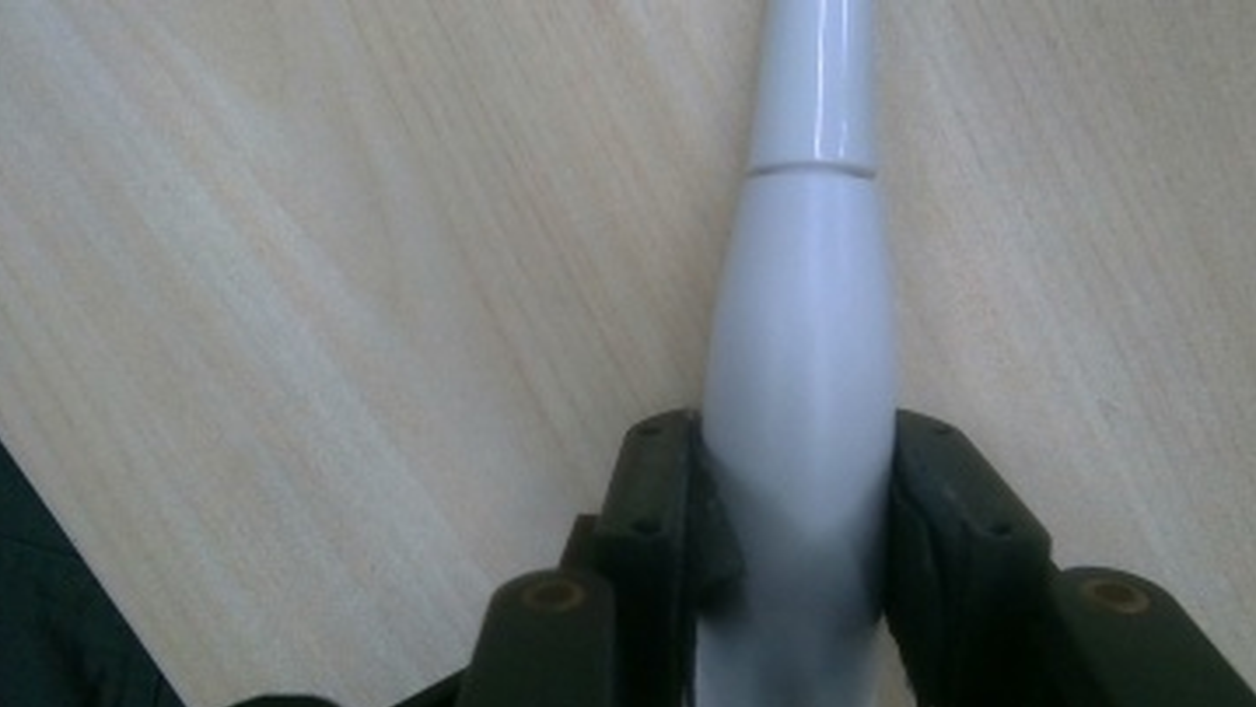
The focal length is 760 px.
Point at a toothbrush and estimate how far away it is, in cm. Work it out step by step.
Position in the image: (799, 330)
Edge pixels: (703, 416), (892, 425)
Size in the image = sqrt((892 - 703)^2 + (425 - 416)^2) = 189 px
Actual size ≈ 2.2 cm
Distance = focal length * actual size / size in the image = 760 * 2.2 / 189 = 8.8 cm
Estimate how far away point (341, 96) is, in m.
0.11
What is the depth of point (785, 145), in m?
0.08
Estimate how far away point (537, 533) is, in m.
0.12
